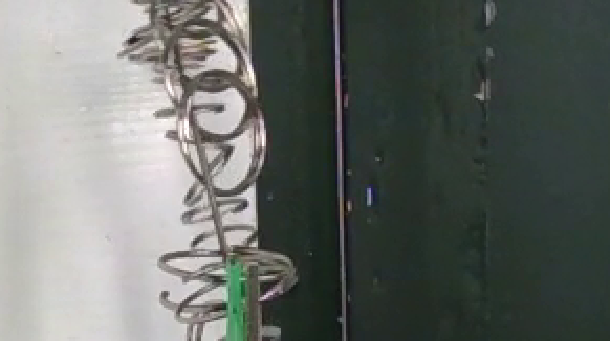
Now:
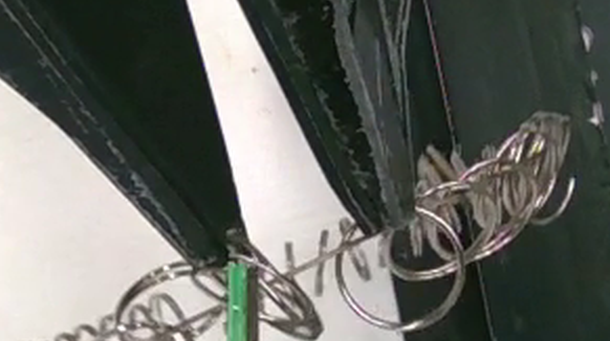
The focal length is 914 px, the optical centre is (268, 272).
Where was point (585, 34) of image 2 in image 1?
[489, 8]
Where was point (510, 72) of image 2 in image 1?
[409, 31]
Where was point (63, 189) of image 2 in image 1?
out of view
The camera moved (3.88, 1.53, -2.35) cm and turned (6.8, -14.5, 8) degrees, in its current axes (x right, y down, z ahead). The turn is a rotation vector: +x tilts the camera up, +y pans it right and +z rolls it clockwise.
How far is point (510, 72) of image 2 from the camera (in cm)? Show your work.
Match in image 1: (409, 31)
Lens distortion: small
With the camera's turn undone = (409, 31) rotated by (-6.8, 14.5, -8) degrees = (623, 97)
Parallax in x = 623 - 510 = 113 px
Pixels from centre = 623 - 268 = 355 px
Depth = (focal length * move right - pixels from centre * move ahead) / parallax = (914 * 3.88 - 355 * (-2.35)) / 113 = (3546.32 - (-834.25)) / 113 = 4380.57 / 113 = 38.8 cm
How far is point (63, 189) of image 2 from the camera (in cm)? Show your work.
Match in image 1: out of view, so can't triangulate
Depth ~ 42.9 cm
